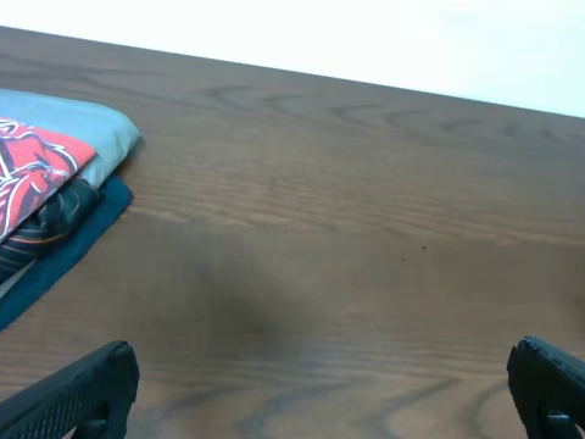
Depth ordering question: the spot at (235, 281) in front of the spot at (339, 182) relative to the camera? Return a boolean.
true
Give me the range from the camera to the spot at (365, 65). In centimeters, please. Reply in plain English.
That's 68.8cm.
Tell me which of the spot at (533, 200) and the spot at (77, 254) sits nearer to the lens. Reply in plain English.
The spot at (77, 254) is closer.
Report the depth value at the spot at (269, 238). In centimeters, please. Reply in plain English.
46.4cm or so.
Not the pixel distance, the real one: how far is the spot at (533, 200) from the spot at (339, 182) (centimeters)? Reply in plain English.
31.3cm
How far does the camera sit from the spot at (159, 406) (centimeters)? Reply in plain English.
It's roughly 33.9cm from the lens.
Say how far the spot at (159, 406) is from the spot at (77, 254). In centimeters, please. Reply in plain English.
It comes to 17.1cm.
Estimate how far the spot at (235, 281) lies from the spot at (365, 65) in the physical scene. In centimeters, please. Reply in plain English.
Roughly 46.7cm in a straight line.
